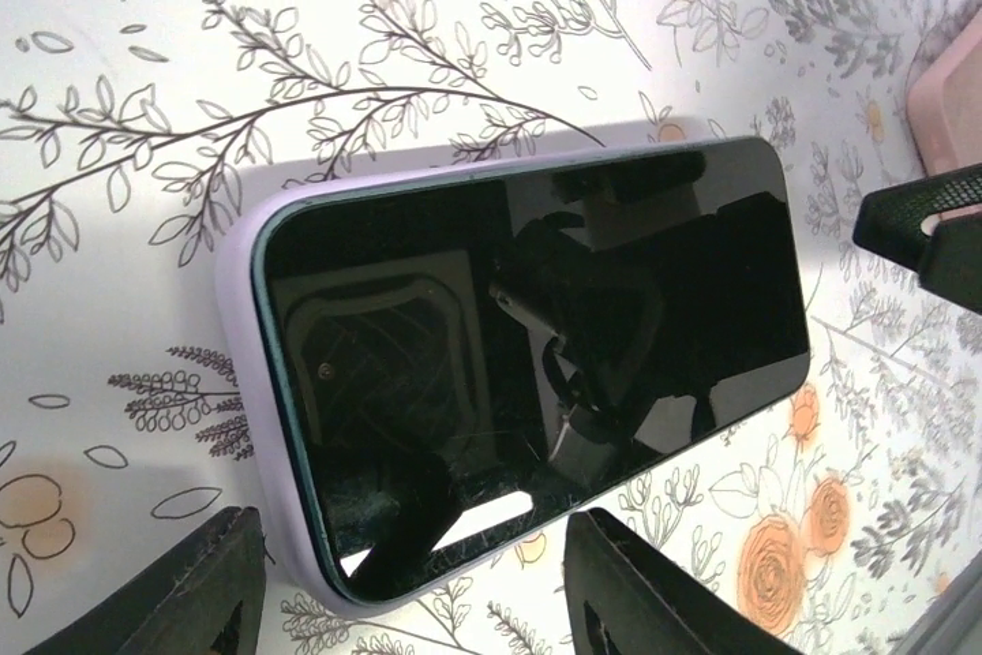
what is distance of the phone to the camera
(in centimetres) Digits only. Answer: 11.5
Judging by the image, how wide do you think the phone is (centimetres)? Digits only. Answer: 7.3
